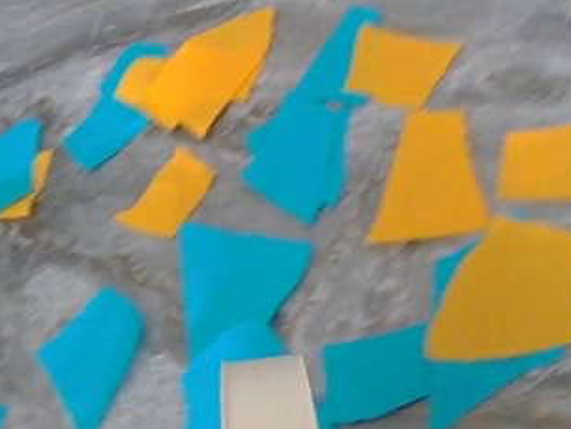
How far is the surface at (278,216) to the surface at (229,272)? Report lengths in mm. Answer: 39 millimeters
What's the distance to the surface at (36,124) from the camera position? Report lengths in mm. Answer: 472 millimeters
Distance of the surface at (564,227) from the lens? Report lengths in mm. Answer: 318 millimeters
Judging from the image, how far is the surface at (36,124) from the surface at (564,227)? Report lengths in mm. Answer: 326 millimeters
Distance of the surface at (300,345) relative to the surface at (382,92)? Report lengths in mm. Answer: 145 millimeters
i need the depth for the surface at (382,92)
Report lengths in mm. Answer: 391 millimeters
What's the camera depth reading for the surface at (300,345)? Report lengths in mm. Answer: 332 millimeters
